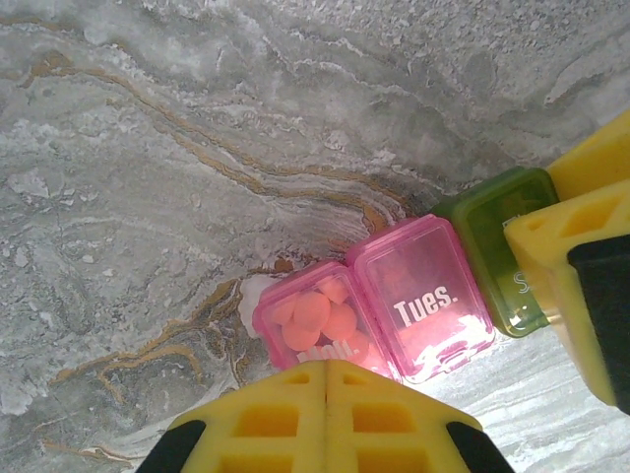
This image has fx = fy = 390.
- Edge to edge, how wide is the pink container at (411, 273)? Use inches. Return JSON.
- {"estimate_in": 1.1}
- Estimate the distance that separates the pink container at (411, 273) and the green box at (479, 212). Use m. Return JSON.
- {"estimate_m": 0.024}
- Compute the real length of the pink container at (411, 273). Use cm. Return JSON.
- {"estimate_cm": 4.2}
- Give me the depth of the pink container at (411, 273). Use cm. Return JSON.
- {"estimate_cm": 10.0}
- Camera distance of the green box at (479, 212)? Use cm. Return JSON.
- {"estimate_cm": 10.0}
